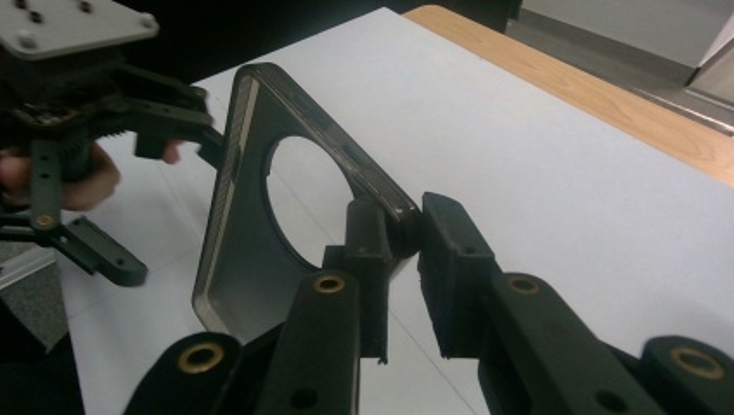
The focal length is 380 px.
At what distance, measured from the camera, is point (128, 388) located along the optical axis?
0.827 ft

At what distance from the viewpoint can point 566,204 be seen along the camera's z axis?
323mm

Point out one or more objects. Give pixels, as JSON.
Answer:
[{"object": "case", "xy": [251, 260]}]

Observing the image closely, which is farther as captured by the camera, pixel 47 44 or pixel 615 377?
pixel 47 44

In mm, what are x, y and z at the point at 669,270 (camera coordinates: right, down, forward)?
(226, 48, 279)

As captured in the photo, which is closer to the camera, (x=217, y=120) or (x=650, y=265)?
(x=650, y=265)

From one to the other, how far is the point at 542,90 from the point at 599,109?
72 millimetres

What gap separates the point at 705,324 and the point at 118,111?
15.46 inches

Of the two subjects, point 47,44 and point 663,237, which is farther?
point 663,237

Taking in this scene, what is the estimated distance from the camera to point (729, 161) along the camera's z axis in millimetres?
366

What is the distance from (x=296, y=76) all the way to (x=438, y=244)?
436 millimetres

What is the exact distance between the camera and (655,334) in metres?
0.251

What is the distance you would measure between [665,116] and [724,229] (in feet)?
0.566

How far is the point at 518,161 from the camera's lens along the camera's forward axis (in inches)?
14.12

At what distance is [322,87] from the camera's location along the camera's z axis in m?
0.455

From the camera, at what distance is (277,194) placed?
353mm

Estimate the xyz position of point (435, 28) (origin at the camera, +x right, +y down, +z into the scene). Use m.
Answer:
(0.106, -0.273, 0.574)

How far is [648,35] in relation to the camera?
1.415 metres
